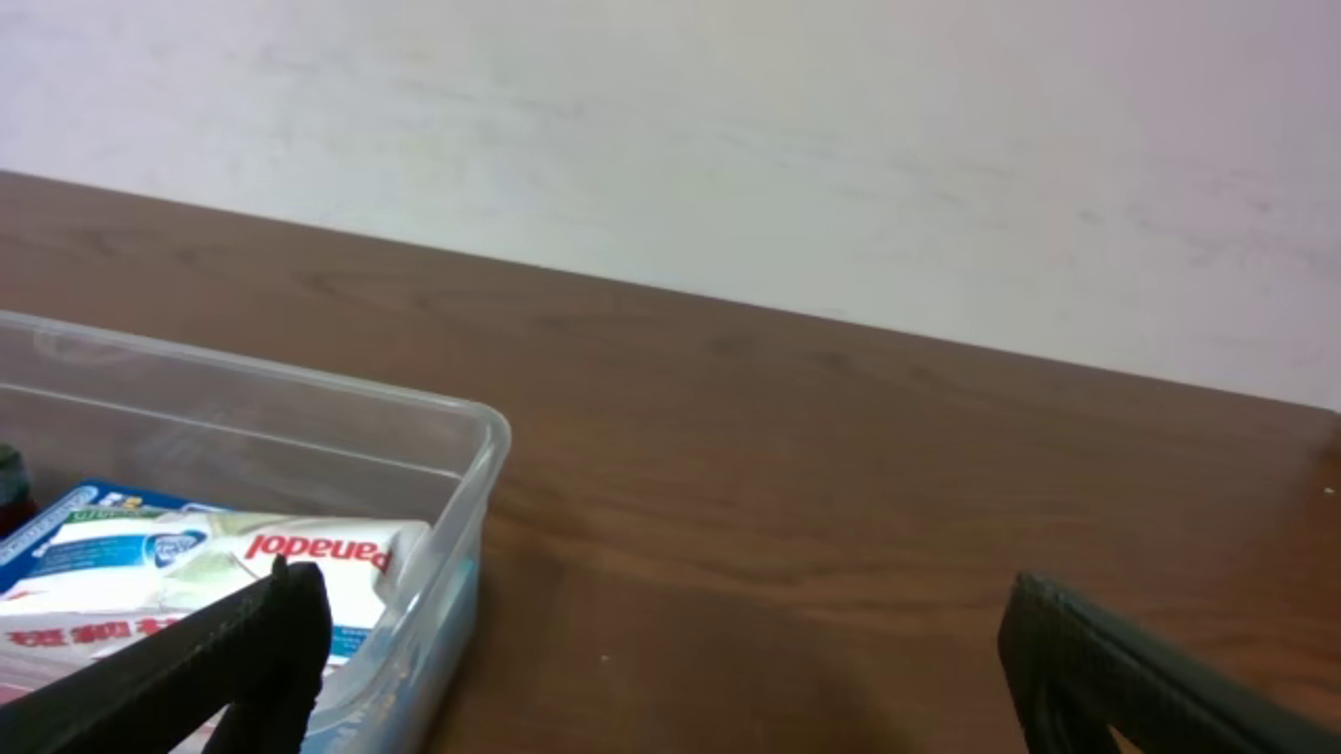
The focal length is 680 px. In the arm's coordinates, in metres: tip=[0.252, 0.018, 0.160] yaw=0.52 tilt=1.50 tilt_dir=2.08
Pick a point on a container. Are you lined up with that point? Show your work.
Container: at (239, 432)
Going straight down, the gripper lands: below the image
Error right in the image ≈ -0.167 m
Error up in the image ≈ 0.163 m
Image right, in the arm's axes = (cos(yaw), sin(yaw)) = (cos(0.52), sin(0.52)) = (0.868, 0.497)
Image up, in the arm's axes = (-sin(yaw), cos(yaw)) = (-0.497, 0.868)
Move = error right × image right + error up × image up = -0.167 × (0.868, 0.497) + 0.163 × (-0.497, 0.868) = (-0.226, 0.058) m
Goal = tip + move = (0.252, 0.018) + (-0.226, 0.058) = (0.026, 0.076) m
Length of the move = √((-0.226)² + 0.058²) = 0.233 m
Lined up (within 0.02 m)? 0.233 ≥ 0.02, so no
